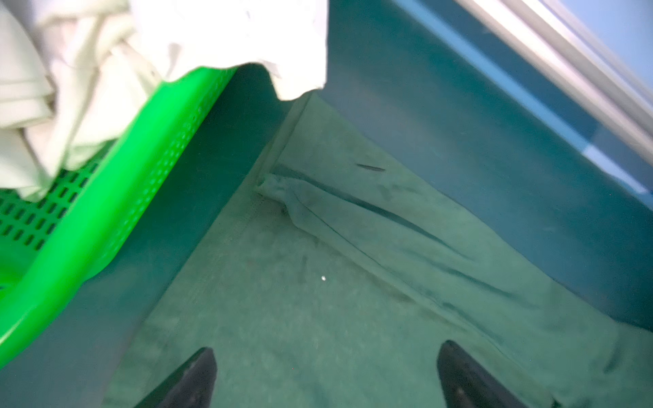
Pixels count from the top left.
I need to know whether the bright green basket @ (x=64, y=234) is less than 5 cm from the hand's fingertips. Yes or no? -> No.
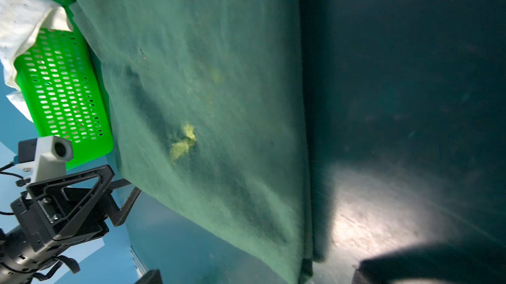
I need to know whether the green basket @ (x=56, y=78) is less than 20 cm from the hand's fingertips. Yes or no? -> No.
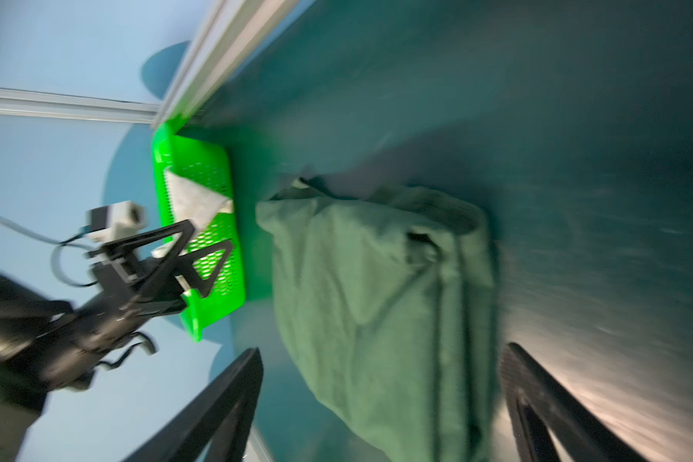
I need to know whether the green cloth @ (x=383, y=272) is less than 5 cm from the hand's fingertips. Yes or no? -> No.
